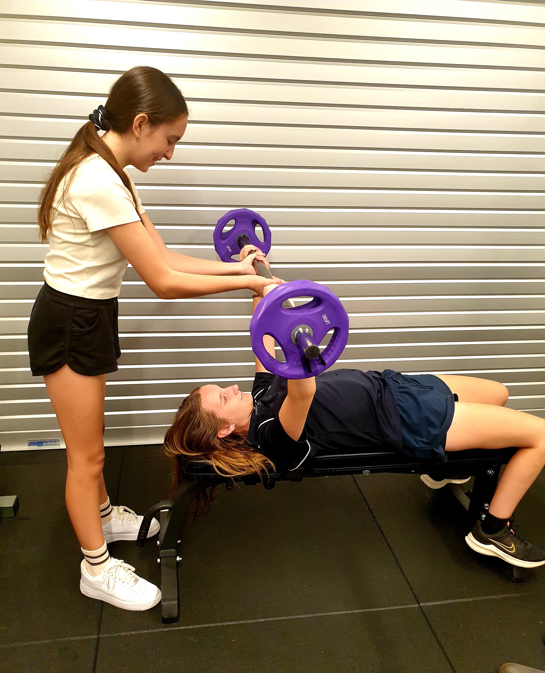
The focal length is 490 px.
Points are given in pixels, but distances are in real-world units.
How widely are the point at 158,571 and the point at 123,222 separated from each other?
1.39 m

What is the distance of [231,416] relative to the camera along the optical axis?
6.04ft

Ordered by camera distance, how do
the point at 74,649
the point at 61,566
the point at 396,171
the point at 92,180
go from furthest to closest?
the point at 396,171 → the point at 61,566 → the point at 74,649 → the point at 92,180

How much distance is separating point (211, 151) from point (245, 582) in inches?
71.8

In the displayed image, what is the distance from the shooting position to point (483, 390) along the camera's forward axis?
2.13 metres

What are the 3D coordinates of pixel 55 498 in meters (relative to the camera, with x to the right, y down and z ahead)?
(-1.03, 0.77, 2.34)

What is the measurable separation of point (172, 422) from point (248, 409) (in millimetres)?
639

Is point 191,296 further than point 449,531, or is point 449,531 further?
point 449,531

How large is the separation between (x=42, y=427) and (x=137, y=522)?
866mm

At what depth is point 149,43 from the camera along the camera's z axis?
2.02 m

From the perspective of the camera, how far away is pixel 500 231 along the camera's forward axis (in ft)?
8.48

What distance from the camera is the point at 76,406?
1.63 m

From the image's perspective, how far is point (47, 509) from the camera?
227 centimetres

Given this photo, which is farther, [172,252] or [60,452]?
[60,452]

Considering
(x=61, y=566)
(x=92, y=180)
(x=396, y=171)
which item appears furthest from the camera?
(x=396, y=171)

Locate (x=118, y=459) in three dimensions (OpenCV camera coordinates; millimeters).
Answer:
(-813, 652, 2613)

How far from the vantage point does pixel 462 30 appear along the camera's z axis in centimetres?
217

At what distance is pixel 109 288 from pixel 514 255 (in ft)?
6.93

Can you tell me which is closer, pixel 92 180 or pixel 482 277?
pixel 92 180

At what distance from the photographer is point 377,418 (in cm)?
184

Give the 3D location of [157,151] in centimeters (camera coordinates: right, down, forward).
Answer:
(-36, -59, 157)

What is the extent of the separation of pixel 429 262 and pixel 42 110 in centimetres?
195

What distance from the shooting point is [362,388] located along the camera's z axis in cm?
190
